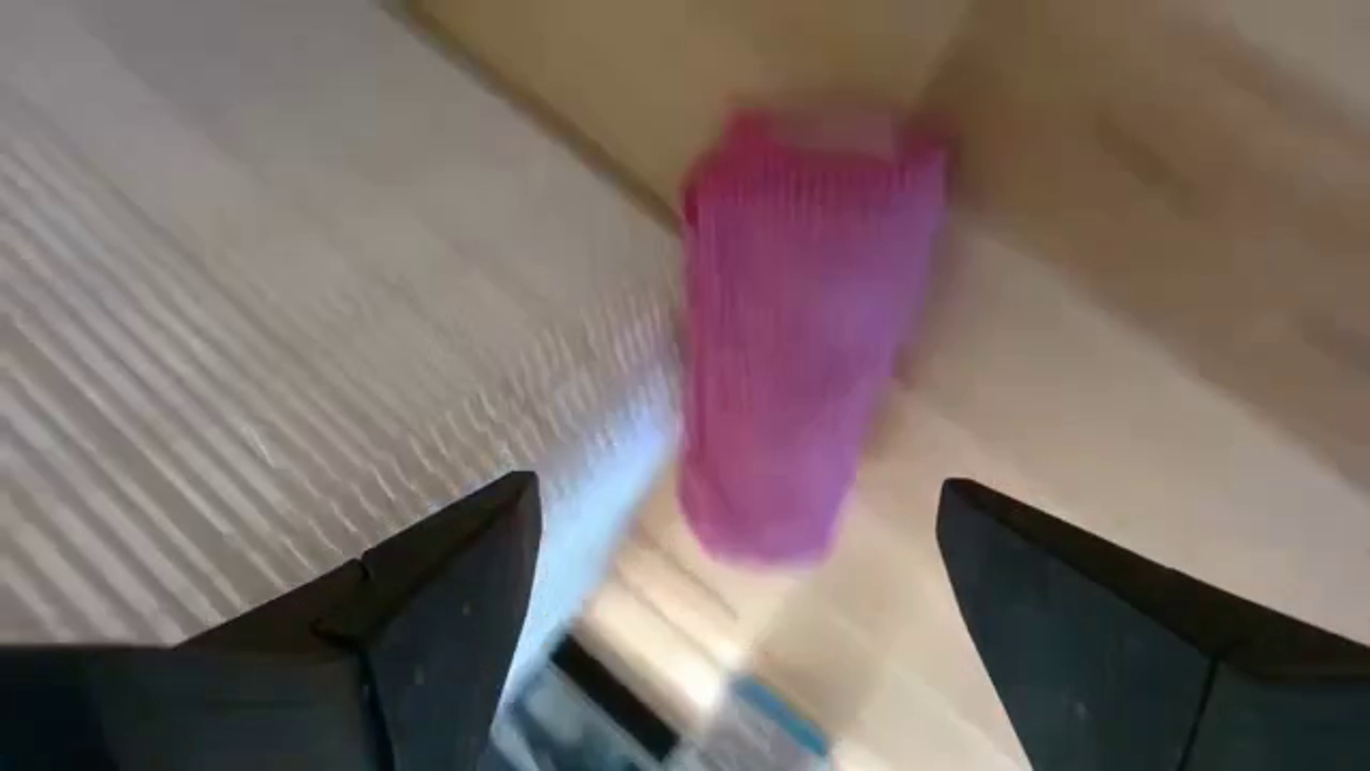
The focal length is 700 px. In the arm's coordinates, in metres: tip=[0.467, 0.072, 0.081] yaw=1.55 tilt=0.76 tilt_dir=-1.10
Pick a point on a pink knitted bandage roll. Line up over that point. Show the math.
Pink knitted bandage roll: at (810, 333)
Spot straight below the gripper: (948, 317)
Gap right in the picture ≈ -0.014 m
Gap up in the picture ≈ 0.008 m (measured parallel to the ground, though from here the point appears below the landing spot)
Picture right, in the arm's axes = (cos(yaw), sin(yaw)) = (cos(1.55), sin(1.55)) = (0.021, 1.000)
Picture up, in the arm's axes = (-sin(yaw), cos(yaw)) = (-1.000, 0.021)
Move = gap right × picture right + gap up × picture up = -0.014 × (0.021, 1.000) + 0.008 × (-1.000, 0.021) = (-0.008, -0.014) m
Target = tip + move = (0.467, 0.072) + (-0.008, -0.014) = (0.459, 0.058) m
Length of the move = √((-0.008)² + (-0.014)²) = 0.016 m
Lined up to begin with (within 0.02 m)? 0.016 < 0.02, so yes
